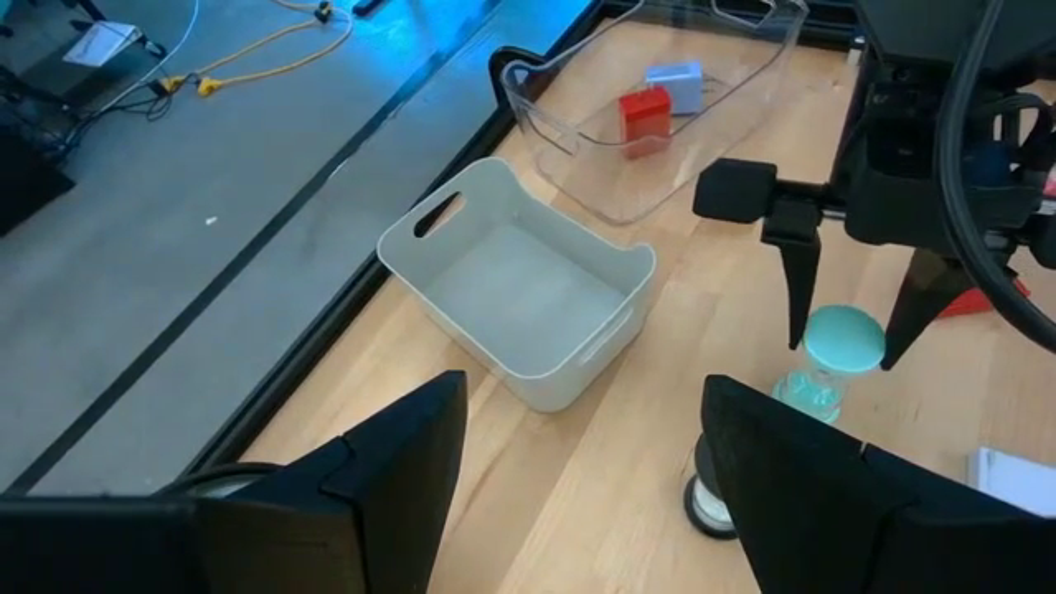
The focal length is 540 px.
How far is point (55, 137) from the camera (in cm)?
230.9
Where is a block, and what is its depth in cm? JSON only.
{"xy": [680, 76], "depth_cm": 53.5}
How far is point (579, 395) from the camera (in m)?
0.42
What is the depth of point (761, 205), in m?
0.28
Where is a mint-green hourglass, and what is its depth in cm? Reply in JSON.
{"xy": [845, 332], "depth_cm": 30.6}
